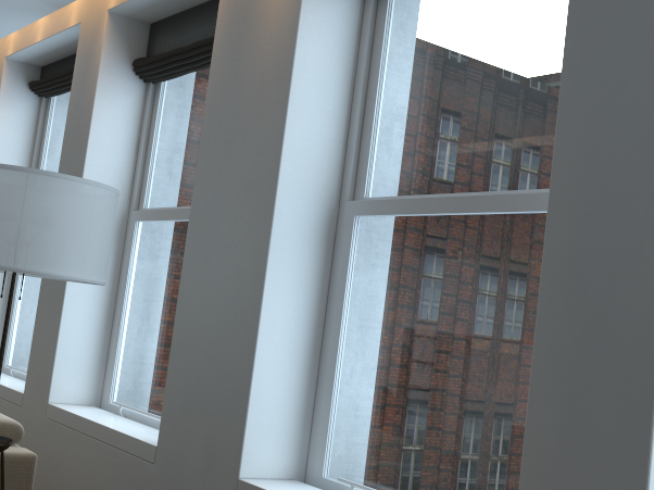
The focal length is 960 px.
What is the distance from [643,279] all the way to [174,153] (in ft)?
11.3

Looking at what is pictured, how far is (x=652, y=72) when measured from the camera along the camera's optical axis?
258 cm

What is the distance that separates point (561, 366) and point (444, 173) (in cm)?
120

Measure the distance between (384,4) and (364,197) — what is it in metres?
0.84

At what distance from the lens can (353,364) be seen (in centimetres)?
388

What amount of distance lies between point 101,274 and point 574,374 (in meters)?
1.80

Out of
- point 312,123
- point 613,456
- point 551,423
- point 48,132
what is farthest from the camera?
point 48,132

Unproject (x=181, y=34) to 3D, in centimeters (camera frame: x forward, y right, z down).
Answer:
(544, -83, -120)

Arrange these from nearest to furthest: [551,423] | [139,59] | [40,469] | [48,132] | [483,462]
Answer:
[551,423] < [483,462] < [40,469] < [139,59] < [48,132]

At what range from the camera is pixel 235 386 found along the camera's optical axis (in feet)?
12.9

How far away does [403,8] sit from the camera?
4028 millimetres

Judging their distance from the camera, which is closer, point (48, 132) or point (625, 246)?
point (625, 246)

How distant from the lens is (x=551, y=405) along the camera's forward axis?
2674mm

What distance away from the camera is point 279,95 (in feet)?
13.1

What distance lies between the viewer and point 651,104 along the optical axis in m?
2.57

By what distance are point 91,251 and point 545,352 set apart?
168 centimetres

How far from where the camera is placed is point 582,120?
2735 millimetres

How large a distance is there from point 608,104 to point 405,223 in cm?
122

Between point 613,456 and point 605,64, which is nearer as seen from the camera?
point 613,456

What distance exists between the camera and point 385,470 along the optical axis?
143 inches

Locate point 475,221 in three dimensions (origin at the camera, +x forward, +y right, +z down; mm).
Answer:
(3469, 527, -86)

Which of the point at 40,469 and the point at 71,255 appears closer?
the point at 71,255

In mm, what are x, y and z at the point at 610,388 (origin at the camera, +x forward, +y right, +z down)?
(2538, 727, 368)
